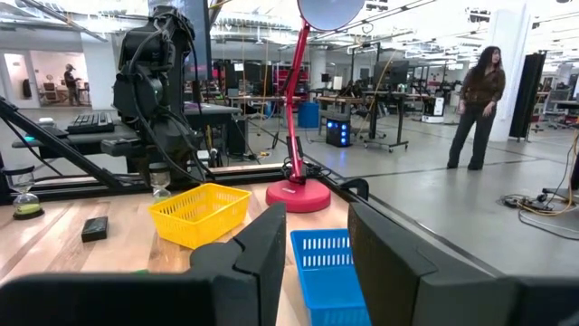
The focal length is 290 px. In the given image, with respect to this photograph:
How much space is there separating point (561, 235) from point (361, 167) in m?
2.103

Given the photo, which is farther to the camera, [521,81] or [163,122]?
[521,81]

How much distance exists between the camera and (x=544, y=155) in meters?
4.588

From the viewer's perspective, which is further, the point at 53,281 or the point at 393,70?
the point at 393,70

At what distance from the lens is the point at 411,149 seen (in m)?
4.909

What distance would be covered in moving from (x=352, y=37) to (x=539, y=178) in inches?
137.96

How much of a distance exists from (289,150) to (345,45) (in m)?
5.035

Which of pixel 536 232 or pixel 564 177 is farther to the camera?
pixel 564 177

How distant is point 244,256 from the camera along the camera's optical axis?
0.065m

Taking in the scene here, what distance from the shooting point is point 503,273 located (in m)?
1.835

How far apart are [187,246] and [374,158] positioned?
4.198 metres

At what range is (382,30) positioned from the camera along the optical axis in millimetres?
5138

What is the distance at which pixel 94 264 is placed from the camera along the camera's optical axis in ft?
1.385

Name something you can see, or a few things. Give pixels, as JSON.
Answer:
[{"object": "person", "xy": [478, 103]}]

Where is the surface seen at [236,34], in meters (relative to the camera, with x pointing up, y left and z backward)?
(2.101, 0.861, -4.704)

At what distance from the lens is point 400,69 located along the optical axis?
443.7 cm

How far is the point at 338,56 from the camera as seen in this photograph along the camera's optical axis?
5236 mm

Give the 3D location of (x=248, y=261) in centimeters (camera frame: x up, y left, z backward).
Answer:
(-2.1, 0.9, -6.3)
